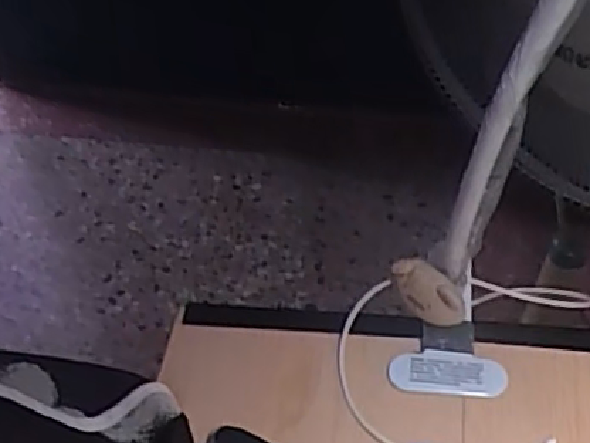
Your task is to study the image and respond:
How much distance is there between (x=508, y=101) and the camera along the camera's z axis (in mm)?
365

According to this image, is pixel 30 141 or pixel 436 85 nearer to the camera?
pixel 436 85

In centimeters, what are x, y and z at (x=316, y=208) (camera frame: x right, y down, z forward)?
(4.4, -2.7, 161.3)

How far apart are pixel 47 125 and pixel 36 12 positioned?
0.322 metres

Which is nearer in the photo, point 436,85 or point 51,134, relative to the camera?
point 436,85

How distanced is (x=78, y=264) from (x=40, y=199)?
187 mm

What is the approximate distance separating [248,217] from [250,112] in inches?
9.91

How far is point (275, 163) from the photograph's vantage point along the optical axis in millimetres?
1676

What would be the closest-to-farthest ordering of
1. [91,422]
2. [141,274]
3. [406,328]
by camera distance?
[91,422] → [406,328] → [141,274]

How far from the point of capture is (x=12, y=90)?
1864 millimetres

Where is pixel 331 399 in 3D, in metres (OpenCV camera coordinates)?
(0.023, 0.111, 0.502)

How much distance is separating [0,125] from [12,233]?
329 millimetres

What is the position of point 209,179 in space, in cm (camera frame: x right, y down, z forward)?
(-17.6, -8.6, 165.5)

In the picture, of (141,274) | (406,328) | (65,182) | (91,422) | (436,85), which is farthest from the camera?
(65,182)

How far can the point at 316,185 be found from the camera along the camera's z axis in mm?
1632

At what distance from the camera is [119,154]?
1.723m

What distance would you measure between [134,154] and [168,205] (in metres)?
0.162

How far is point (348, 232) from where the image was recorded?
160.2 cm

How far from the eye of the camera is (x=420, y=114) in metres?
1.658

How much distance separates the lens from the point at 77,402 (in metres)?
0.364

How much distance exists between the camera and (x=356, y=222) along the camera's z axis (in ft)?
5.266

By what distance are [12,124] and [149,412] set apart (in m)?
1.599
